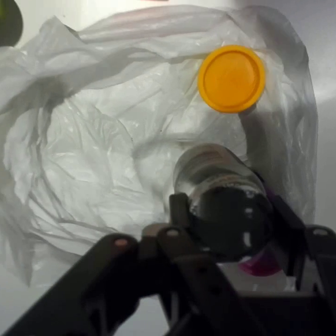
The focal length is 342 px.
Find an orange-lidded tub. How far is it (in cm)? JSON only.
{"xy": [231, 78], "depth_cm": 26.6}
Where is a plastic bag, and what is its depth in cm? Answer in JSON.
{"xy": [98, 140], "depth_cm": 34.0}
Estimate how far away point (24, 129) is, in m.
0.324
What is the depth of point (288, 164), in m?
0.298
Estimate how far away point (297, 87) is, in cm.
26.9
